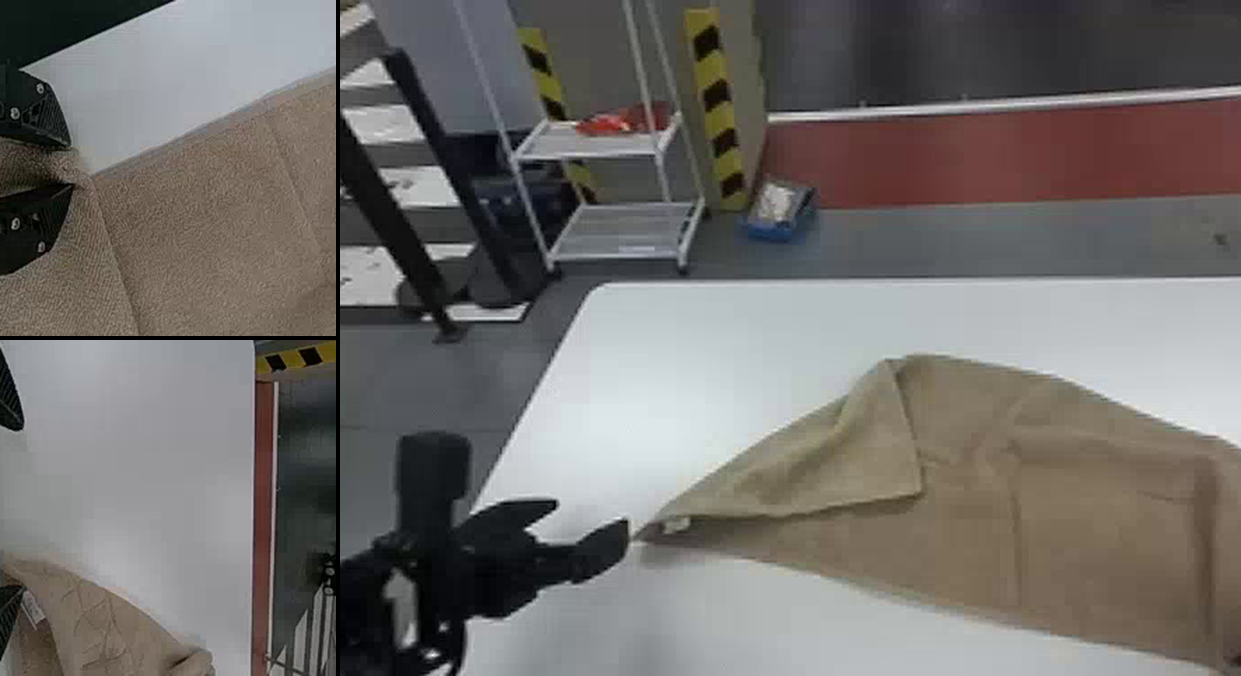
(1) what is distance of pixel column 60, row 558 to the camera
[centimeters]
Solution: 26.3
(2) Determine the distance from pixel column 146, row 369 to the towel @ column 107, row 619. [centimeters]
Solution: 26.1
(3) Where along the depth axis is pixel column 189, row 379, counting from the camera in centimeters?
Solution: 37.5
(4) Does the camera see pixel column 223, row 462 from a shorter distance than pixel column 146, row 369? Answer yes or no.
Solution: No
